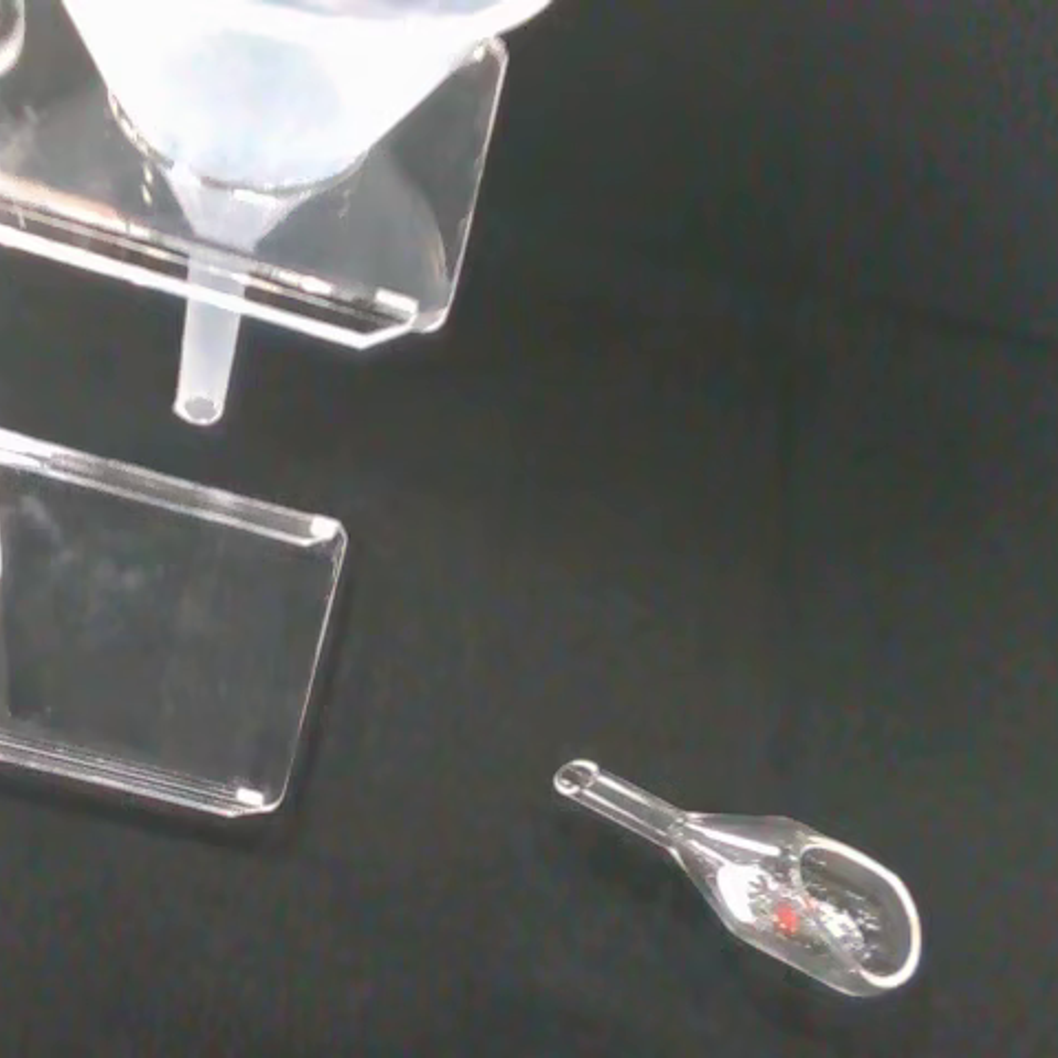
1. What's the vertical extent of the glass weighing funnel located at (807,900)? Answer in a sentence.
It's 23 mm tall.
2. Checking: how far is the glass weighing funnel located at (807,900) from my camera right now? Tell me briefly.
373 mm or so.
